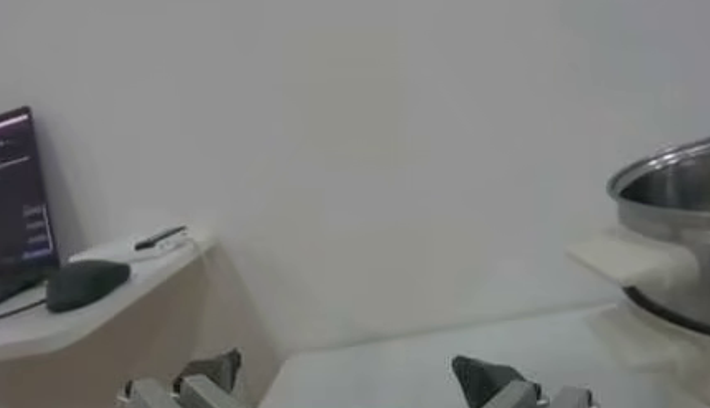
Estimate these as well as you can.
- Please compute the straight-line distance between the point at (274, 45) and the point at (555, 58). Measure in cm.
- Around 35.7 cm.
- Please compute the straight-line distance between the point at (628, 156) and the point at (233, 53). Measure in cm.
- Around 52.5 cm.
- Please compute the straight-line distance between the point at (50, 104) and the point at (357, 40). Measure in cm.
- Around 48.0 cm.
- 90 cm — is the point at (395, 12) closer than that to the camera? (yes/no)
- Yes.
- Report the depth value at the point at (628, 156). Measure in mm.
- Estimated at 679 mm.
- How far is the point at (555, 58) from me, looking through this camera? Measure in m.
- About 0.677 m.
